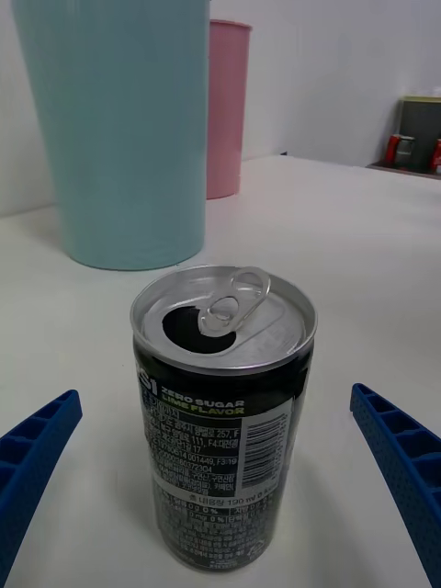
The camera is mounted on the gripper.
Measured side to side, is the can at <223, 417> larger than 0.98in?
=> yes
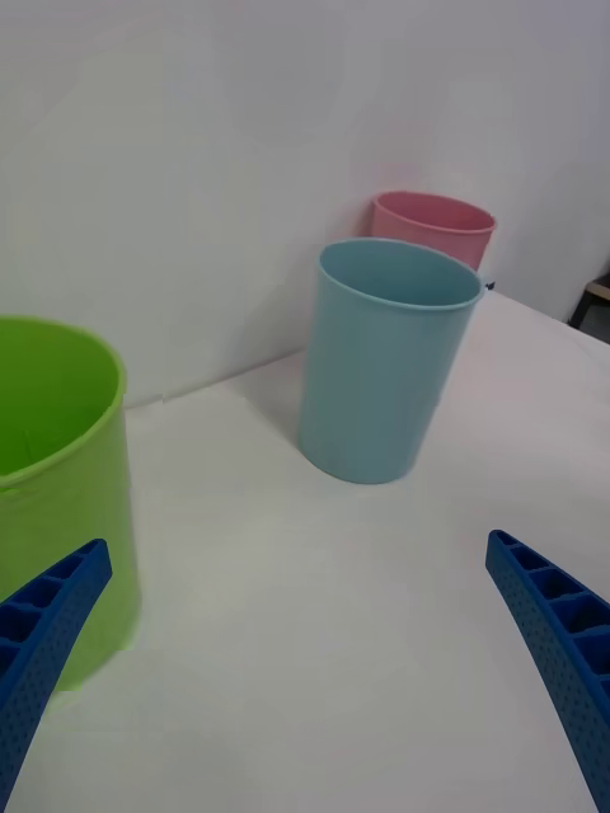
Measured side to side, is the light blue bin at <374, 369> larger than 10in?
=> no
